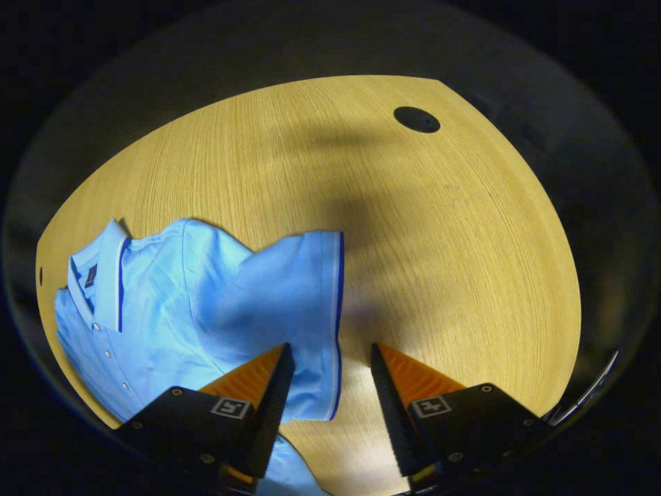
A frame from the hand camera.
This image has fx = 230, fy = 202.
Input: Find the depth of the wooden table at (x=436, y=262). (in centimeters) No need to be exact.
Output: I'd say 14 cm.
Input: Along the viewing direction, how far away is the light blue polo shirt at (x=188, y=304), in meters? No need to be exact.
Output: Approximately 0.14 m.
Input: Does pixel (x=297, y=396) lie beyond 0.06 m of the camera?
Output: Yes.
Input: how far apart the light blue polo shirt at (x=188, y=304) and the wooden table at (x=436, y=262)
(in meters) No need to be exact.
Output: Somewhere around 0.19 m.
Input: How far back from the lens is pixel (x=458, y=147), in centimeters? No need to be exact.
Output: It's roughly 18 cm from the lens.
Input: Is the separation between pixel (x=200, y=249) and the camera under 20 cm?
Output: Yes.
